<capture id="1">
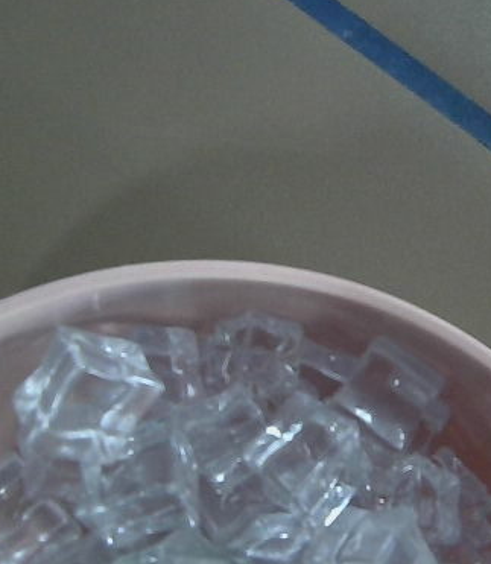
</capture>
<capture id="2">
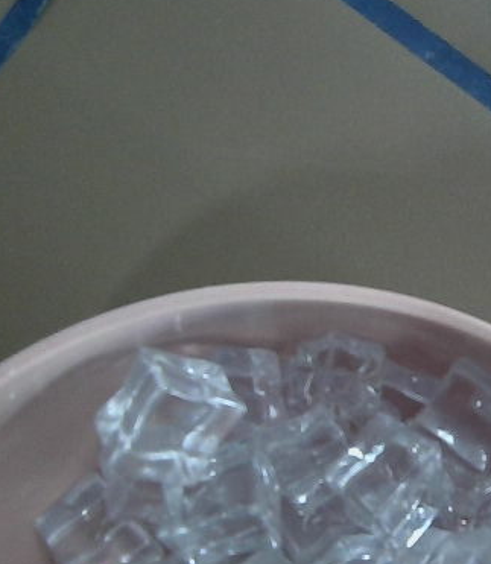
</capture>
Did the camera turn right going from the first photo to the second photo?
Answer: No.
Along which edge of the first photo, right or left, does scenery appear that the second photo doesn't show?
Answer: Right.
